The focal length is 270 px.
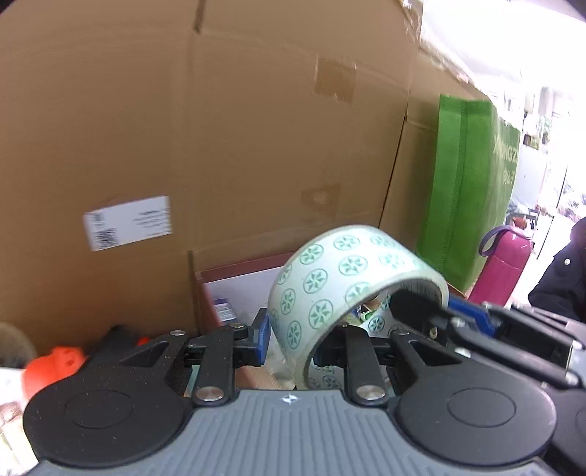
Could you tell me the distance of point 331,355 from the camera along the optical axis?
0.09 metres

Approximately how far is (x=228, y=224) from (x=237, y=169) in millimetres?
60

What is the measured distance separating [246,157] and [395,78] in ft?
0.83

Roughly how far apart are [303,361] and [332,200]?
293 mm

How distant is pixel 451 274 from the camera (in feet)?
1.35

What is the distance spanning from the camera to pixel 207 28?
6.44 inches

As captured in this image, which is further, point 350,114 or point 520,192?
point 520,192

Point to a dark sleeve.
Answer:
[560, 278]

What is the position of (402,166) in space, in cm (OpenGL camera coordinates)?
(19.4, 13.9, -42.1)

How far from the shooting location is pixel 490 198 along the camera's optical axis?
344 millimetres

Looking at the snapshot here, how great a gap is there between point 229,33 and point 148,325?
315 mm

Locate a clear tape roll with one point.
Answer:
(329, 270)

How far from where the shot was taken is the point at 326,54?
0.24 meters

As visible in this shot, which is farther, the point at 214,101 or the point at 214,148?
the point at 214,148

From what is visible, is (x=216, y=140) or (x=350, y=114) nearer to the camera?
(x=216, y=140)

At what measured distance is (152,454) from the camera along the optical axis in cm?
3.8

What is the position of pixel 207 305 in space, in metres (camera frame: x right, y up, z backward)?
(-0.079, -0.056, -0.255)

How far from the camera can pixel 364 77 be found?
0.28 m

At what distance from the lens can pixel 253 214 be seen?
295mm
